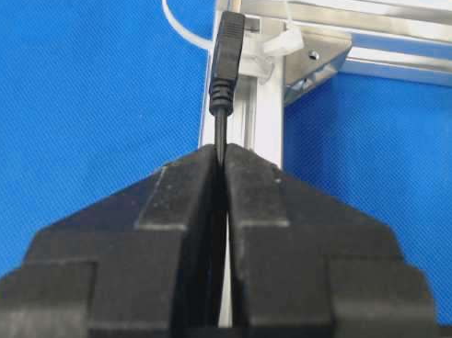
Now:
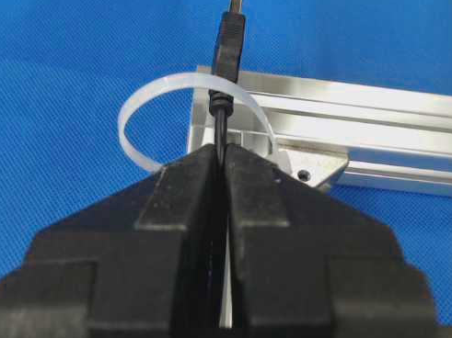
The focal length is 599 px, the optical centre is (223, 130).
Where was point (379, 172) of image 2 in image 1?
[378, 58]
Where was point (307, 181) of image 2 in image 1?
[315, 60]
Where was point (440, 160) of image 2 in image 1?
[430, 46]
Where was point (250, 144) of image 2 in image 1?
[268, 29]
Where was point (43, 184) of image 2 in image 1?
[89, 64]
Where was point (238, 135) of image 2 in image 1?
[257, 20]
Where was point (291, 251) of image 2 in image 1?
on the gripper
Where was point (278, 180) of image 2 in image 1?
on the gripper
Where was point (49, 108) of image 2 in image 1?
[91, 4]
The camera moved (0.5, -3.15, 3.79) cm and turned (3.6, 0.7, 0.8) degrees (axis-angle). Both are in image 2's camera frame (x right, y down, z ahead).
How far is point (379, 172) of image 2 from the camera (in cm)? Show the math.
Same point in image 1: (378, 58)
Lens distortion: small
Corrected for the turn = (378, 58) rotated by (-3.6, -0.7, -0.8) degrees = (369, 94)
Parallax in y = 94 - 172 = -78 px
Pixels from centre = 94 - 130 = -36 px
Depth = (focal length * move down - pixels from centre * move ahead) / parallax = (599 * (-3.15) - (-36) * 3.79) / (-78) = (-1886.85 - (-136.44)) / (-78) = -1750.41 / (-78) = 22.4 cm
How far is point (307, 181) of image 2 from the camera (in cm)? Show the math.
Same point in image 1: (315, 60)
Lens distortion: small
Corrected for the turn = (315, 60) rotated by (-3.6, -0.7, -0.8) degrees = (306, 97)
Parallax in y = 97 - 181 = -84 px
Pixels from centre = 97 - 130 = -33 px
Depth = (focal length * move down - pixels from centre * move ahead) / parallax = (599 * (-3.15) - (-33) * 3.79) / (-84) = (-1886.85 - (-125.07)) / (-84) = -1761.78 / (-84) = 21.0 cm
